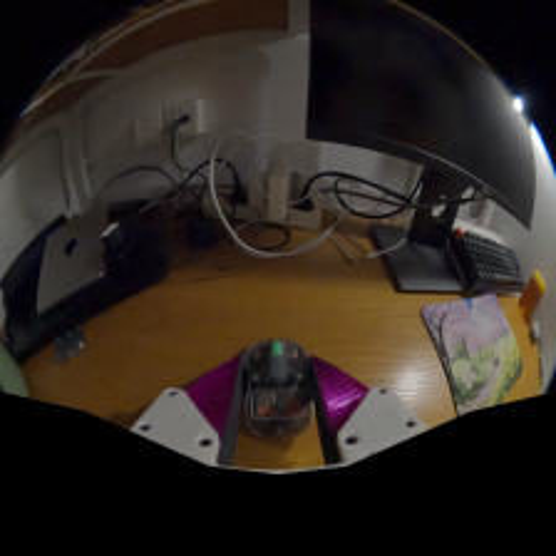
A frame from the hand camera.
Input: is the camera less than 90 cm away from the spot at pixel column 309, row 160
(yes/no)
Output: Yes.
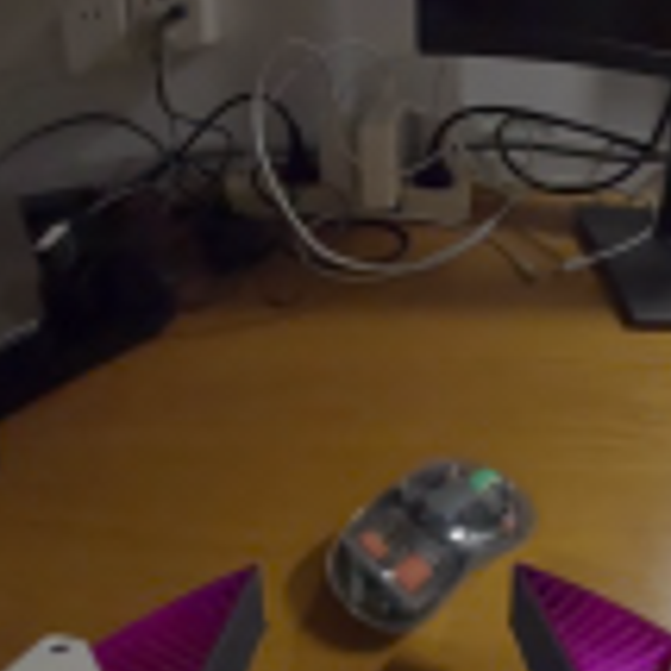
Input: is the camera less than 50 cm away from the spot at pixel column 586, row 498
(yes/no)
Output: Yes.
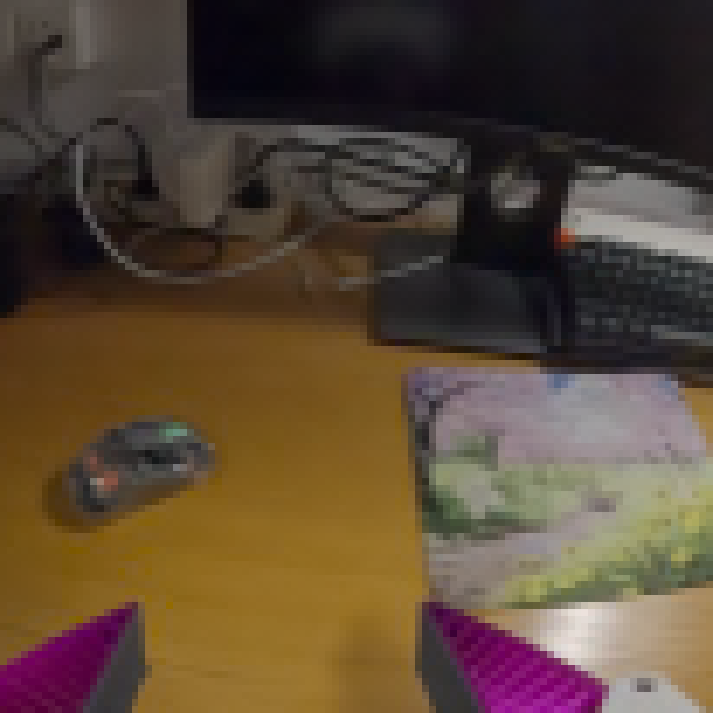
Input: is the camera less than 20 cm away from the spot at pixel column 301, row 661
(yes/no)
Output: No.
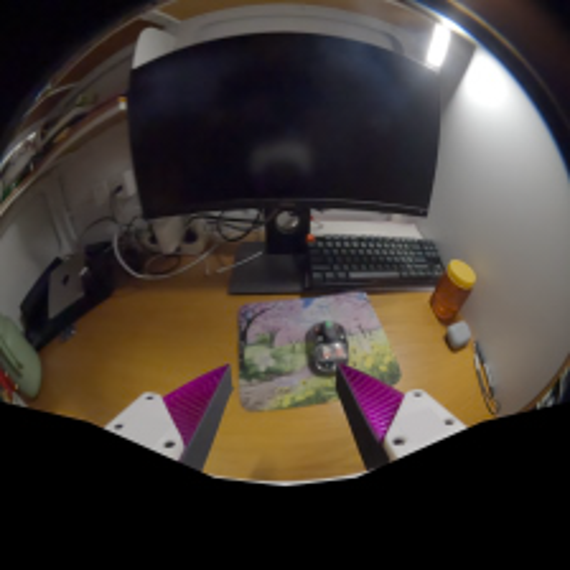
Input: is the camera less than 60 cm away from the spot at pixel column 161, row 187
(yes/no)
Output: Yes.
